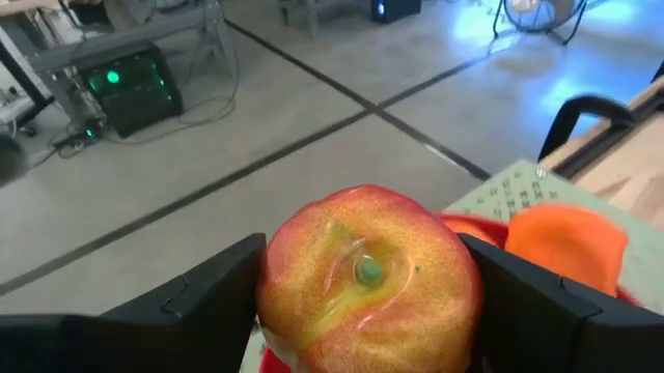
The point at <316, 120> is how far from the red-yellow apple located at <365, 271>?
approximately 2318 mm
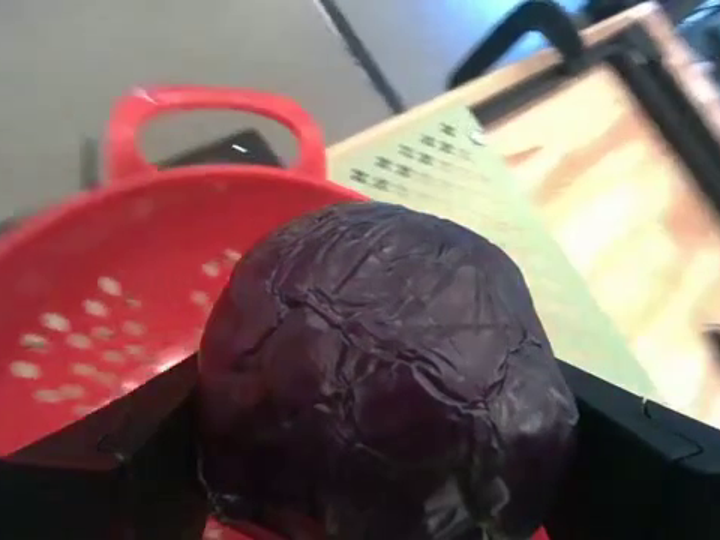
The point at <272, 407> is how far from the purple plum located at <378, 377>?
approximately 15 mm
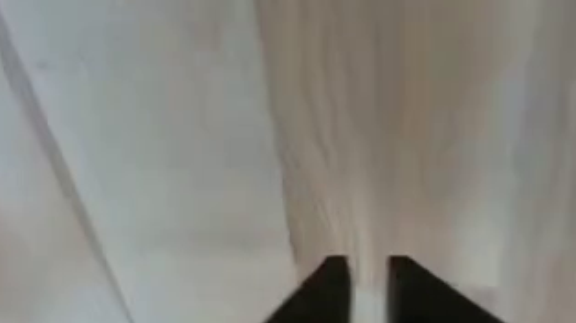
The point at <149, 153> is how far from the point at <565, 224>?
approximately 80 mm
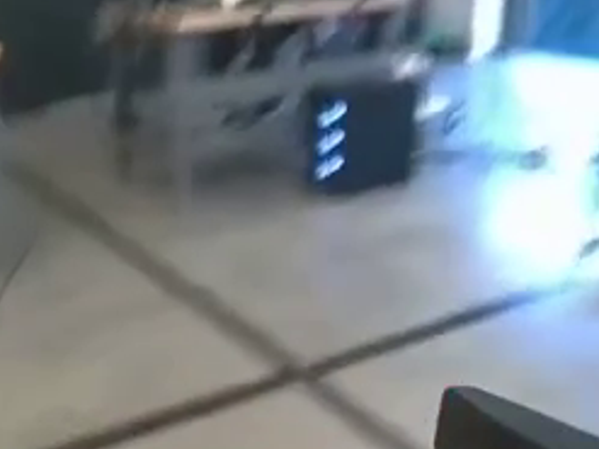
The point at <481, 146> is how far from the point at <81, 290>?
approximately 2516 mm
